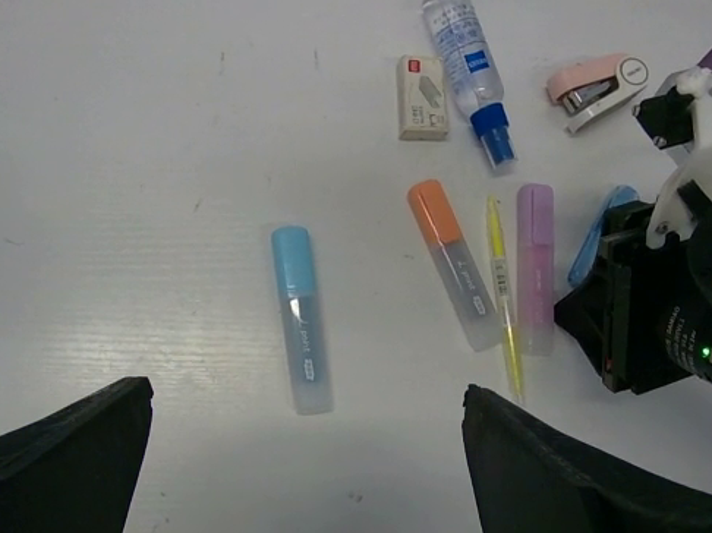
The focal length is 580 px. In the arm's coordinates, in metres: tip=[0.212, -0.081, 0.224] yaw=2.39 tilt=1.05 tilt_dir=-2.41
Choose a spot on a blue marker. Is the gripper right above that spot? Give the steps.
Blue marker: at (295, 274)
Where the gripper would land: (266, 410)
Gap right in the picture ~ 0.016 m
Gap up in the picture ~ 0.083 m
Picture right, in the arm's axes = (cos(yaw), sin(yaw)) = (cos(2.39), sin(2.39)) = (-0.731, 0.683)
Picture up, in the arm's axes = (-sin(yaw), cos(yaw)) = (-0.683, -0.731)
Move = gap right * picture right + gap up * picture up = 0.016 * (-0.731, 0.683) + 0.083 * (-0.683, -0.731) = (-0.068, -0.050) m
New position = tip + move = (0.212, -0.081) + (-0.068, -0.050) = (0.144, -0.131) m
Distance to move = sqrt((-0.068)**2 + (-0.050)**2) = 0.084 m
Lined up (within 0.02 m)? 0.084 >= 0.02, so no
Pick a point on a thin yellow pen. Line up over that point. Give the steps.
Thin yellow pen: at (497, 248)
Where the gripper would land: (266, 410)
Gap right in the picture ~ 0.153 m
Gap up in the picture ~ 0.110 m
Picture right, in the arm's axes = (cos(yaw), sin(yaw)) = (cos(2.39), sin(2.39)) = (-0.731, 0.683)
Picture up, in the arm's axes = (-sin(yaw), cos(yaw)) = (-0.683, -0.731)
Move = gap right * picture right + gap up * picture up = 0.153 * (-0.731, 0.683) + 0.110 * (-0.683, -0.731) = (-0.187, 0.024) m
New position = tip + move = (0.212, -0.081) + (-0.187, 0.024) = (0.025, -0.057) m
Distance to move = sqrt((-0.187)**2 + 0.024**2) = 0.189 m
Lined up already (within 0.02 m)? 0.189 >= 0.02, so no
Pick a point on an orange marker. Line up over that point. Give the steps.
Orange marker: at (429, 201)
Where the gripper would land: (266, 410)
Gap right in the picture ~ 0.103 m
Gap up in the picture ~ 0.136 m
Picture right, in the arm's axes = (cos(yaw), sin(yaw)) = (cos(2.39), sin(2.39)) = (-0.731, 0.683)
Picture up, in the arm's axes = (-sin(yaw), cos(yaw)) = (-0.683, -0.731)
Move = gap right * picture right + gap up * picture up = 0.103 * (-0.731, 0.683) + 0.136 * (-0.683, -0.731) = (-0.168, -0.029) m
New position = tip + move = (0.212, -0.081) + (-0.168, -0.029) = (0.044, -0.110) m
Distance to move = sqrt((-0.168)**2 + (-0.029)**2) = 0.170 m
Lined up already (within 0.02 m)? 0.170 >= 0.02, so no
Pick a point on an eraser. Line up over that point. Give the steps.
Eraser: at (422, 94)
Where the gripper would land: (266, 410)
Gap right in the picture ~ 0.098 m
Gap up in the picture ~ 0.211 m
Picture right, in the arm's axes = (cos(yaw), sin(yaw)) = (cos(2.39), sin(2.39)) = (-0.731, 0.683)
Picture up, in the arm's axes = (-sin(yaw), cos(yaw)) = (-0.683, -0.731)
Move = gap right * picture right + gap up * picture up = 0.098 * (-0.731, 0.683) + 0.211 * (-0.683, -0.731) = (-0.216, -0.087) m
New position = tip + move = (0.212, -0.081) + (-0.216, -0.087) = (-0.004, -0.168) m
Distance to move = sqrt((-0.216)**2 + (-0.087)**2) = 0.233 m
Lined up already (within 0.02 m)? 0.233 >= 0.02, so no
